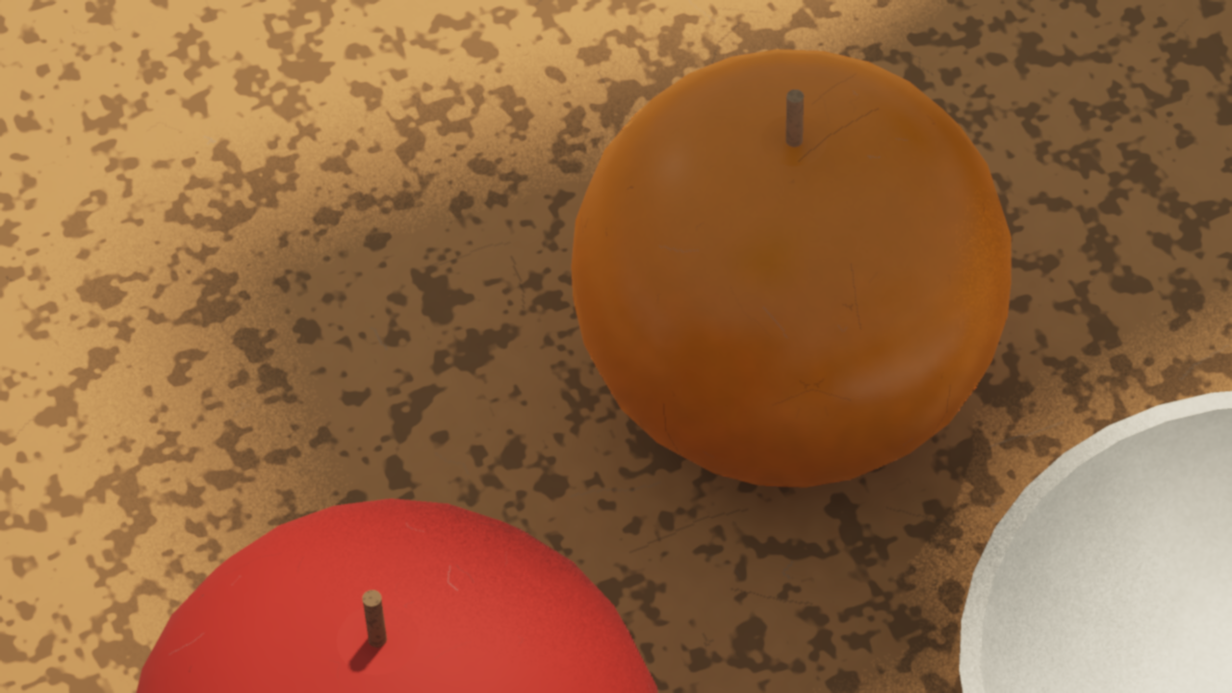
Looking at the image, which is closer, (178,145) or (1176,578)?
(1176,578)

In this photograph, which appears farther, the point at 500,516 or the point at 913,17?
the point at 913,17

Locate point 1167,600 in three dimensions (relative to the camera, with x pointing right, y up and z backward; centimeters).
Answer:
(8.3, -3.8, -57.1)

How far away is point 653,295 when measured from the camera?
1.814 feet

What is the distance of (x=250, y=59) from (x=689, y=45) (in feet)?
0.25

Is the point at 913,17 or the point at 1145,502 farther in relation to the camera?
the point at 913,17

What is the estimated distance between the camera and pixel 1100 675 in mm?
564

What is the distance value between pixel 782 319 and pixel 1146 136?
0.11m

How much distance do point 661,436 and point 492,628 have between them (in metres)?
0.08

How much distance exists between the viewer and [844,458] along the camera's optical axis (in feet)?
1.84

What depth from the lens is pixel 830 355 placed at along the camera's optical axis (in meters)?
0.55

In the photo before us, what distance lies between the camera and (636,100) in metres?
0.64

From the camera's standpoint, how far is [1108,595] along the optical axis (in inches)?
22.34

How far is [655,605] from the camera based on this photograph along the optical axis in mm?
579

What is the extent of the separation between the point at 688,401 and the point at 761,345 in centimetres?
1.6

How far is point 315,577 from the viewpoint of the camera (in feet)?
1.65

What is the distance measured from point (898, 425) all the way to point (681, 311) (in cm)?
3.8

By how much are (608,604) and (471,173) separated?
0.13 metres

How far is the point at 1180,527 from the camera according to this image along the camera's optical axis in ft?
1.88

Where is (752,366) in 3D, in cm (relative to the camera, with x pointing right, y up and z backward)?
(2.0, -0.3, -54.9)

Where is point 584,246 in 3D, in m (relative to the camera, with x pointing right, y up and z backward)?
(-0.005, 0.015, -0.567)
